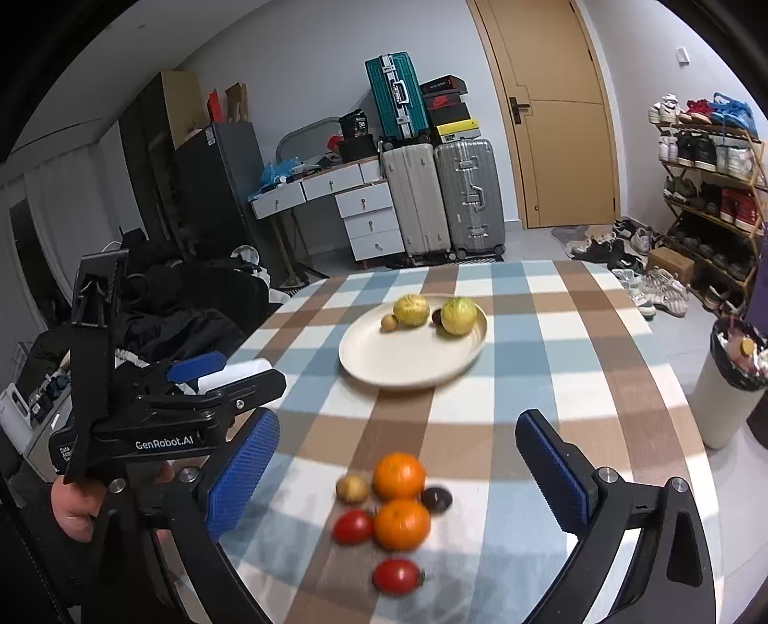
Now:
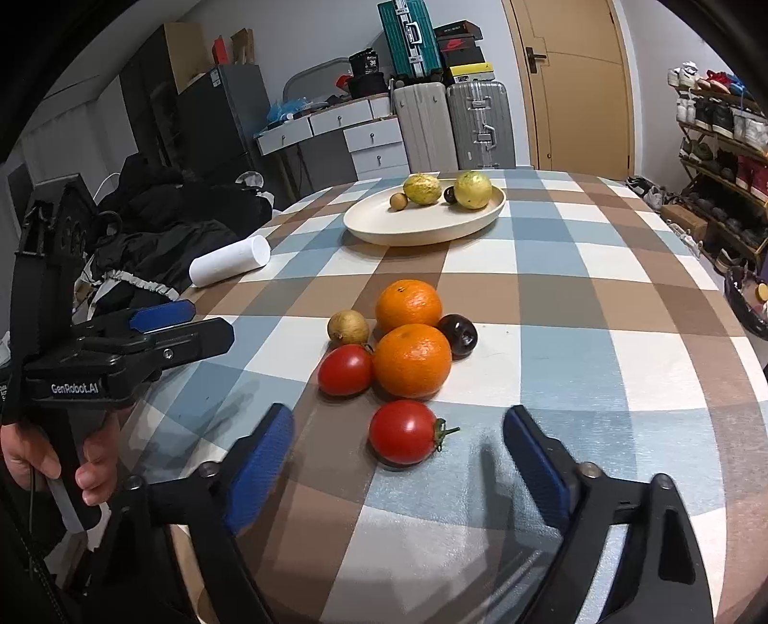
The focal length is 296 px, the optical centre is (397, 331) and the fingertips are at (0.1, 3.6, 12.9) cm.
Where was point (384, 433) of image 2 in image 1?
[383, 579]
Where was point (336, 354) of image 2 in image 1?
[345, 515]
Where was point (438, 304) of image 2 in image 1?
[422, 473]
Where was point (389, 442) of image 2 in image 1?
[387, 585]
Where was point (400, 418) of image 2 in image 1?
[393, 570]
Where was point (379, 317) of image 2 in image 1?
[376, 486]
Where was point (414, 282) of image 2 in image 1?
[403, 457]
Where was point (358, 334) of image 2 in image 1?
[360, 497]
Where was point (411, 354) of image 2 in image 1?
[400, 529]
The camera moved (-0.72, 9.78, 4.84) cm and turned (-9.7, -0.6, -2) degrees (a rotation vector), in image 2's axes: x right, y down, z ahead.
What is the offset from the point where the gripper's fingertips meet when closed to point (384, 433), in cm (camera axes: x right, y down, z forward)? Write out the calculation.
Same point in image 1: (383, 579)
Lens distortion: too large to triangulate
Depth ≈ 12.7 cm
Right of the camera = (x − centre x) × depth / focal length = (384 − 397) × 12.7 / 296 = -0.6 cm
Down from the camera = (y − centre y) × depth / focal length = (433 − 331) × 12.7 / 296 = 4.4 cm
Offset = (right, down, depth) − fingertips = (-0.6, 4.4, 12.7) − (0.1, 3.6, 12.9) = (-0.7, 0.8, -0.2) cm
Would closing now pinch that exact spot? yes
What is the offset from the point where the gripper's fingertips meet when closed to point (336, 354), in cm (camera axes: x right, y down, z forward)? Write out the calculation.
Same point in image 1: (345, 515)
Lens distortion: too large to triangulate
Depth ≈ 17.1 cm
Right of the camera = (x − centre x) × depth / focal length = (336 − 397) × 17.1 / 296 = -3.5 cm
Down from the camera = (y − centre y) × depth / focal length = (354 − 331) × 17.1 / 296 = 1.3 cm
Offset = (right, down, depth) − fingertips = (-3.5, 1.3, 17.1) − (0.1, 3.6, 12.9) = (-3.6, -2.3, 4.2) cm
Would closing now pinch that exact spot? no
